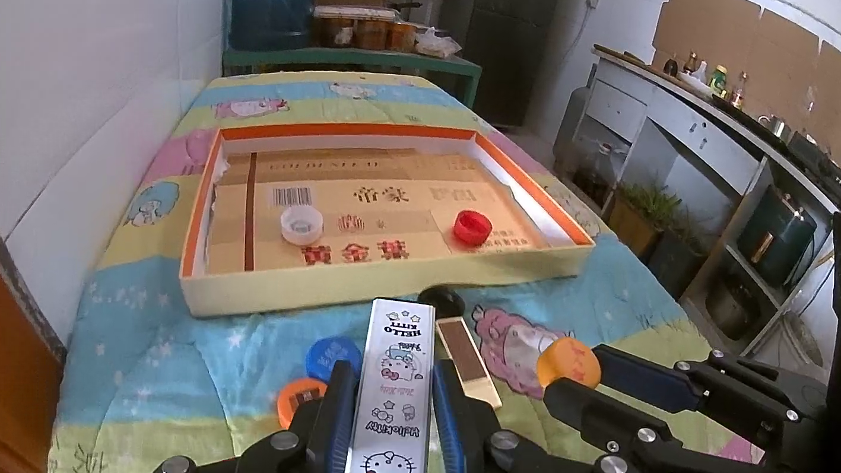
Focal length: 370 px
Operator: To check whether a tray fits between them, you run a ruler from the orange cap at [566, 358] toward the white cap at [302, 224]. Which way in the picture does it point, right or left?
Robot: left
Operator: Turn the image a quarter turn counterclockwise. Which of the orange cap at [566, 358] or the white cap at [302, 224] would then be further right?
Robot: the orange cap
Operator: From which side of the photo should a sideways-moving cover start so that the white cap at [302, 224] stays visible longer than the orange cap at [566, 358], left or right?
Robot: right
